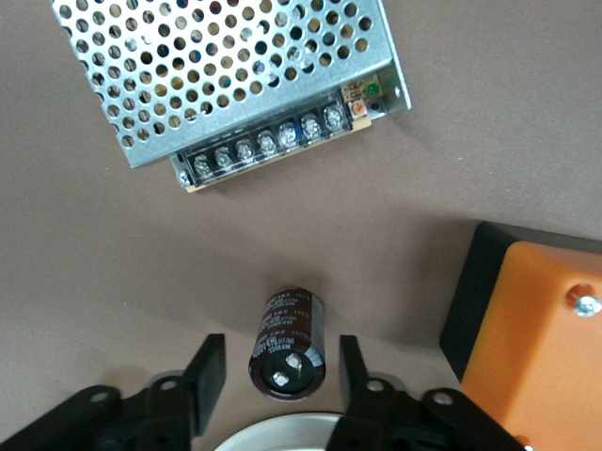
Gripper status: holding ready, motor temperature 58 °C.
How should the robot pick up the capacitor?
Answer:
Grip it gently around the sides of its body and avoid touching the metal terminals on its end.
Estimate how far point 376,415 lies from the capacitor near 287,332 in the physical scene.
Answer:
The Euclidean distance from the capacitor near 287,332 to point 376,415 measures 53 mm.
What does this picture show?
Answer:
A gripper's two black fingers are on either side of a dark capacitor on a brownish surface, with a perforated metal power supply and an orange and black object nearby.
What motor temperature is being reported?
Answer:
58 °C
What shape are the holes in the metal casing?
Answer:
Round
